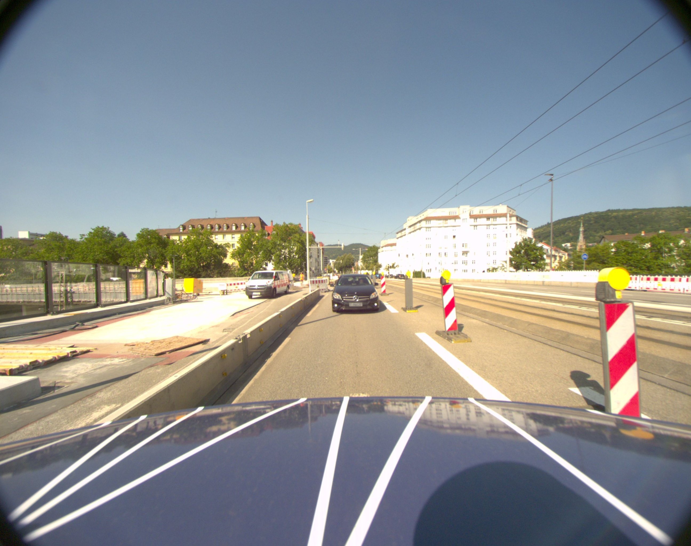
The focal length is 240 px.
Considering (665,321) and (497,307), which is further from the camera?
(497,307)

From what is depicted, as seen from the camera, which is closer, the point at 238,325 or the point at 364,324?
the point at 364,324

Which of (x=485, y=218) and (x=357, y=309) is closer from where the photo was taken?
(x=357, y=309)

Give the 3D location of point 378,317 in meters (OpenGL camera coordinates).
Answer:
(1.12, -1.47, -8.60)

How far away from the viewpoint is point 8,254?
7247cm

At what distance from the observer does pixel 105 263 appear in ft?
232

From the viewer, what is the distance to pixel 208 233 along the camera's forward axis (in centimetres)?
7052

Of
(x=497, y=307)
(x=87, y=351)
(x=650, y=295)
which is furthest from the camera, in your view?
(x=650, y=295)

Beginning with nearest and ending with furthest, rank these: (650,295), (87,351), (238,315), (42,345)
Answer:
(87,351) → (42,345) → (238,315) → (650,295)

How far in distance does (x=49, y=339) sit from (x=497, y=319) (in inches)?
495

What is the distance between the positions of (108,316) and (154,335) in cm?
443

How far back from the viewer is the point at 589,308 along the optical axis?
8.69 metres

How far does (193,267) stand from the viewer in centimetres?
6972

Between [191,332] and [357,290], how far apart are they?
562 cm

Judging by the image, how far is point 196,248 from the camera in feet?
222

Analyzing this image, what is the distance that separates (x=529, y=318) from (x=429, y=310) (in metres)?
3.35

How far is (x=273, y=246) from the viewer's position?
2501 inches

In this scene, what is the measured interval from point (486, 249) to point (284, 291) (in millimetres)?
79011

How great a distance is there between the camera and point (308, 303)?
443 inches

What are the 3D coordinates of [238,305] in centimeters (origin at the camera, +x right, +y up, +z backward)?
(-626, -172, -1403)

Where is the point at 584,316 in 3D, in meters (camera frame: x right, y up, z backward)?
(6.93, -1.19, -7.07)

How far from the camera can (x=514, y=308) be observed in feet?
28.7

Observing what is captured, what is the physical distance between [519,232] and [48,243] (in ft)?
482
